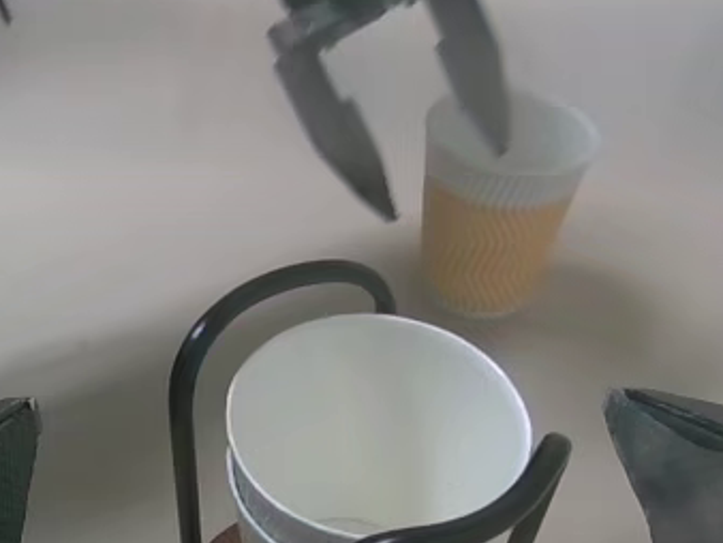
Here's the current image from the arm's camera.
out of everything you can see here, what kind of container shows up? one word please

cups

Not the pixel distance, the real one: how far is the single paper cup at pixel (499, 204) from the point at (495, 308)? Tell me briefly.

About 6.4 centimetres.

Tell me which of the point at (689, 467) and the single paper cup at pixel (499, 204) is more distant from the lens. Tell me briefly.

The single paper cup at pixel (499, 204) is deeper.

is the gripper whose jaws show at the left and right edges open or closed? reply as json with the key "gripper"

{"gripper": "open"}

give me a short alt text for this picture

robot grippers near paper cups and a wire holder

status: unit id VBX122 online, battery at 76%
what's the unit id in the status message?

the unit id is VBX122.

Q: distance between the point at (469, 187) and the point at (713, 490)? Tell me briefly.

Roughly 28.3 centimetres.

Please report the distance between the lens and the point at (713, 490). Tell me briefly.

Maybe 8.3 centimetres.

